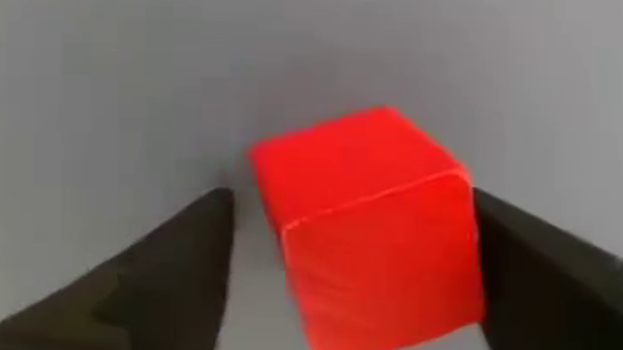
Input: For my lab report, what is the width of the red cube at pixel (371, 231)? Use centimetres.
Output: Something like 2.8 centimetres.
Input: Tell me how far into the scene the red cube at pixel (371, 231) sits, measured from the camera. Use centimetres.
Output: It's 7.8 centimetres away.
